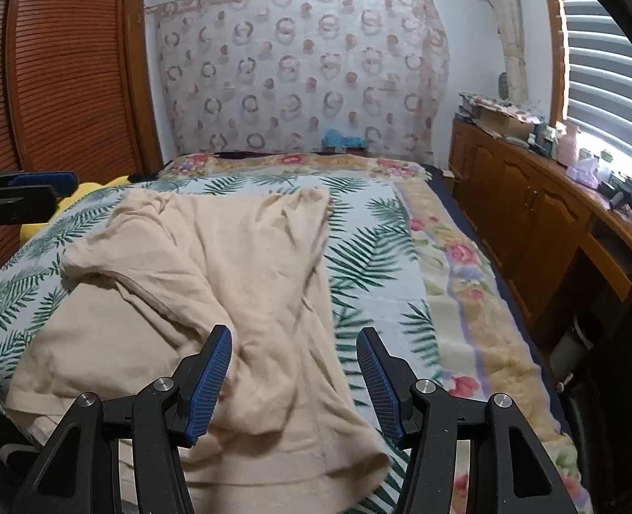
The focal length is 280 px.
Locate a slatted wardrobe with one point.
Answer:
(67,69)

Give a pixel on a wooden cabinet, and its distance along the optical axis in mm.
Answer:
(525, 204), 1041 mm

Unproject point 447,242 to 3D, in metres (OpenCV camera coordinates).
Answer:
(0.412, -0.046, 0.801)

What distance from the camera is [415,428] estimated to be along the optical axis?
0.064 metres

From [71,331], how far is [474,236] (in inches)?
41.02

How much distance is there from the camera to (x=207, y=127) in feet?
6.545

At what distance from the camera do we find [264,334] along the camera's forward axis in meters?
0.182

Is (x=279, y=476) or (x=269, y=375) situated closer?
(x=279, y=476)

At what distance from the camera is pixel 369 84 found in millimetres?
1742

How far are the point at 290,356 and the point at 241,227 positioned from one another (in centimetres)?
18.4

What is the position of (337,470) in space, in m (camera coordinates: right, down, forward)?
(0.014, 0.117, 0.119)

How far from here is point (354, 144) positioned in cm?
191.3

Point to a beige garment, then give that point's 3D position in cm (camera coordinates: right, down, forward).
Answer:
[229, 249], at (-8.8, -0.8, 27.2)

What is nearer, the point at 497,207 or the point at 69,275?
the point at 69,275

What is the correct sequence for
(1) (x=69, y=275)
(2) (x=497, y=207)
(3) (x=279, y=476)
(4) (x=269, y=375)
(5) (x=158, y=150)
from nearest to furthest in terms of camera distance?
(3) (x=279, y=476) < (4) (x=269, y=375) < (1) (x=69, y=275) < (2) (x=497, y=207) < (5) (x=158, y=150)

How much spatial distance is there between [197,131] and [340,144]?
47.42 inches

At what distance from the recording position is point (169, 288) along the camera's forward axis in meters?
0.199

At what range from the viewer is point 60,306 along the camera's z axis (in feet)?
0.639

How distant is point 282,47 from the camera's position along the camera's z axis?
5.291 feet

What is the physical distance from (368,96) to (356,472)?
7.104ft
